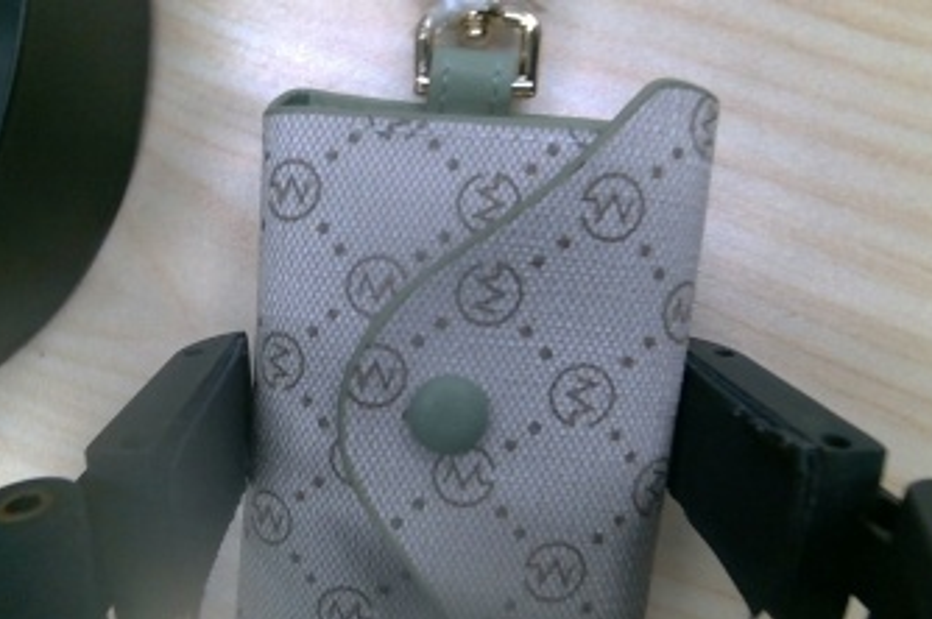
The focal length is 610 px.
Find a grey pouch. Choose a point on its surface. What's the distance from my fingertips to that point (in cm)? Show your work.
Where the fingertips would meet: pixel (443, 369), depth: about 11.2 cm
Grey pouch: pixel (481, 238), depth: about 7.5 cm
Ahead = object depth - fingertip depth = 7.5 - 11.2 = -3.7 cm
Right of the fingertips: about 0.2 cm
Down from the fingertips: about -1.8 cm
Distance = sqrt(ahead^2 + right^2 + down^2) = sqrt((-3.7)^2 + 0.2^2 + (-1.8)^2) = 4.1 cm
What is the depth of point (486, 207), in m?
0.080
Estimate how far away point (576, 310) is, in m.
0.077
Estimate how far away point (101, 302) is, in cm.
11.0
